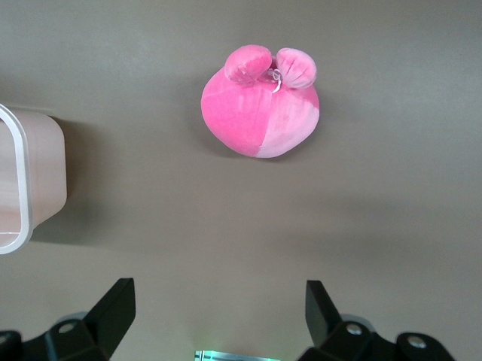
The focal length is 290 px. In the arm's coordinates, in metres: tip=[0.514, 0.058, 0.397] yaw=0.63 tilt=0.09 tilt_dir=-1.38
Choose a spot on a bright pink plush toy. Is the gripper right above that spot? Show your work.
Bright pink plush toy: at (260, 103)
Spot straight below the gripper: (243, 171)
Offset right in the image ≈ 0.029 m
Offset up in the image ≈ 0.118 m
Image right, in the arm's axes = (cos(yaw), sin(yaw)) = (cos(0.63), sin(0.63)) = (0.808, 0.589)
Image up, in the arm's axes = (-sin(yaw), cos(yaw)) = (-0.589, 0.808)
Move = offset right × image right + offset up × image up = 0.029 × (0.808, 0.589) + 0.118 × (-0.589, 0.808) = (-0.046, 0.112) m
Goal = tip + move = (0.514, 0.058) + (-0.046, 0.112) = (0.468, 0.170) m
Distance to move = √((-0.046)² + 0.112²) = 0.121 m
Lined up (within 0.02 m)? 0.121 ≥ 0.02, so no
